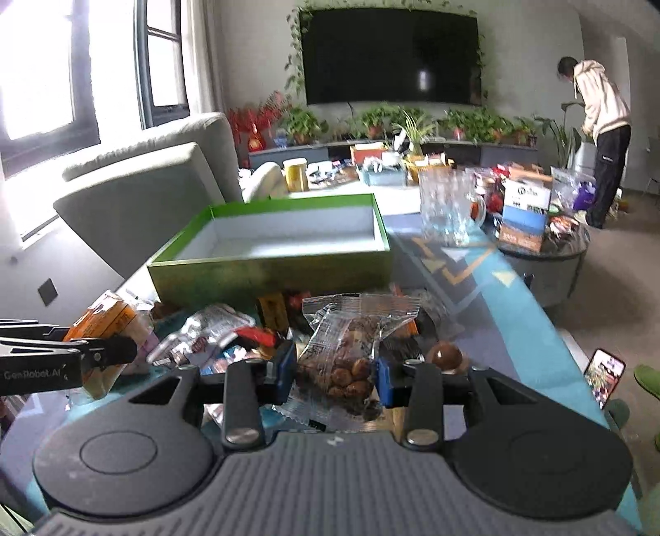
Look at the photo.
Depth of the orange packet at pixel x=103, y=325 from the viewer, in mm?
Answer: 165 mm.
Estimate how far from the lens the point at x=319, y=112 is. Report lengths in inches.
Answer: 95.0 in.
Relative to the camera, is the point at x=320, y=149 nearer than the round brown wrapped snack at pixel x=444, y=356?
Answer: No.
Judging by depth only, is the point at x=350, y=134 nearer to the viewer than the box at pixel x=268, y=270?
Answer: No.
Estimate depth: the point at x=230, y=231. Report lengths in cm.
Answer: 50.2 cm.
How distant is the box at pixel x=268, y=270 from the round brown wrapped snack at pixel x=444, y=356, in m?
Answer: 0.185 m.
